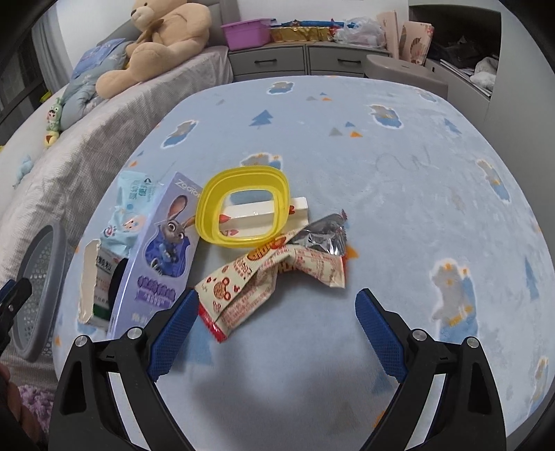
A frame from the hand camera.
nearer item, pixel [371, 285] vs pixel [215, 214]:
pixel [371, 285]
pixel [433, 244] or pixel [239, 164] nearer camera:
pixel [433, 244]
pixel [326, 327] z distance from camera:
13.1 cm
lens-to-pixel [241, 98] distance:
36.4 cm
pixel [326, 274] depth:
13.1 cm
